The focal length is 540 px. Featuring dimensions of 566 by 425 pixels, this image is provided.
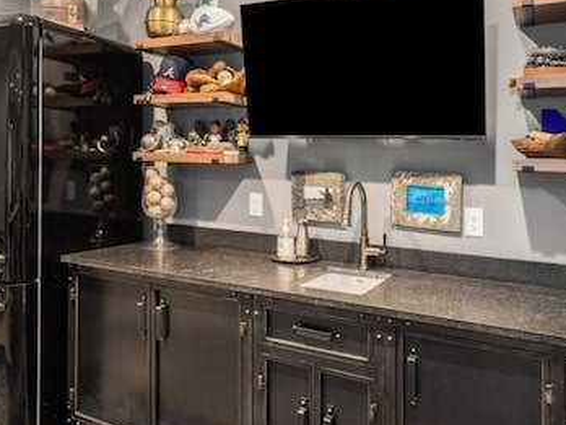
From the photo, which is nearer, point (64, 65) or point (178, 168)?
point (64, 65)

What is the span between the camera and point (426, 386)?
1.76 meters

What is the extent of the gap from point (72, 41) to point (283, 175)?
3.93 ft

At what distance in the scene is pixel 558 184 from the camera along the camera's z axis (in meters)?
2.04

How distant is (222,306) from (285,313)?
293 mm

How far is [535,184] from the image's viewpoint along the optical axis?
6.82 feet

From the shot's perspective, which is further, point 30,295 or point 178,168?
point 178,168

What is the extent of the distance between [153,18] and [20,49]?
0.64 m

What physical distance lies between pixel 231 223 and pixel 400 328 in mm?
1328

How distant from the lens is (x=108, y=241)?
9.52ft

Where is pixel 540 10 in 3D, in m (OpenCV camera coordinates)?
(0.94, -0.73, 1.85)

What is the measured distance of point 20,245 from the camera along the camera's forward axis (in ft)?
8.12

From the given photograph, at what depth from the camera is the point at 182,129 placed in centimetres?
298

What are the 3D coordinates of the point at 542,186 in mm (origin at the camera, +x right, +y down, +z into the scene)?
(1029, -105, 2067)

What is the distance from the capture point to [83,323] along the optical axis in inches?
104

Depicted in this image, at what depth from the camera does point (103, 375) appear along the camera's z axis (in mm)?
2596

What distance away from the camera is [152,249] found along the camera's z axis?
2848 mm

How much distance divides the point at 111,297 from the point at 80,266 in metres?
0.22

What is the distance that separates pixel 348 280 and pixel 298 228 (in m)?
0.43

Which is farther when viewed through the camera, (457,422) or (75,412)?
(75,412)

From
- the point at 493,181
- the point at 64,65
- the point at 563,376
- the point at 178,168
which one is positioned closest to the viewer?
the point at 563,376

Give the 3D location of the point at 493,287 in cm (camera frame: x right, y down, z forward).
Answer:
(82, 29, 206)

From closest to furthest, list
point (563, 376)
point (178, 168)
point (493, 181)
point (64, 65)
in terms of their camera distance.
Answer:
point (563, 376)
point (493, 181)
point (64, 65)
point (178, 168)
